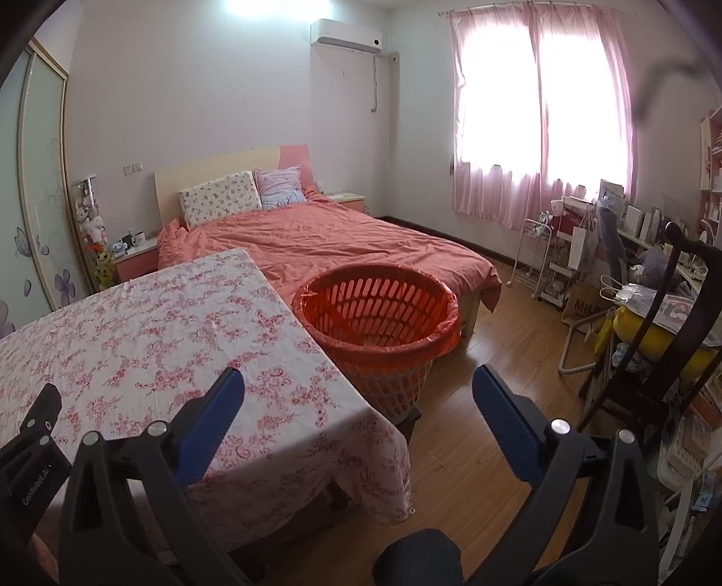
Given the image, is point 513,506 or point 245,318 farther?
point 513,506

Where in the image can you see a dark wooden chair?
(676, 351)

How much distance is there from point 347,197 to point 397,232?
1.341m

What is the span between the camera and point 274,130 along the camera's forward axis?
2230mm

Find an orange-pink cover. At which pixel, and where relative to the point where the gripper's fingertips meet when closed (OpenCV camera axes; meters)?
(325,244), offset (-0.182, -0.309, 1.342)

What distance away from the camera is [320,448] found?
246 millimetres

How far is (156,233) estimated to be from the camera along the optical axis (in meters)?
1.921

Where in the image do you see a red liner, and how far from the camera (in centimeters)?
(377, 313), 63.0 centimeters

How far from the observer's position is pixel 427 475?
811 mm

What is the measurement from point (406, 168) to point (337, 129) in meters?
0.936

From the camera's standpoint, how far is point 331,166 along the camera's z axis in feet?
9.077

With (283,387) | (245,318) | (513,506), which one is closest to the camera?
(283,387)

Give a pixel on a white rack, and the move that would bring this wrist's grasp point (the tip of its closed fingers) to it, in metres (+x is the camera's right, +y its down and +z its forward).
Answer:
(537, 257), offset (1.563, -0.363, 1.928)

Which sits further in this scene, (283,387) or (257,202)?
(257,202)

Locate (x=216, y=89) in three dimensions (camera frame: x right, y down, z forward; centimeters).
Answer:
(-126.8, -183.0, 171.5)

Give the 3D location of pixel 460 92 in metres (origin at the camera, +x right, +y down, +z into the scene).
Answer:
(0.989, -1.975, 2.044)

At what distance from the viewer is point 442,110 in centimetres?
235.5

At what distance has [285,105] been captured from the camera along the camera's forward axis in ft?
7.140

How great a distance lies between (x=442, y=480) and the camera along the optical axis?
78.4 centimetres

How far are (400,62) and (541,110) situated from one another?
1.870 meters

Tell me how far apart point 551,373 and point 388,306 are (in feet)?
3.894
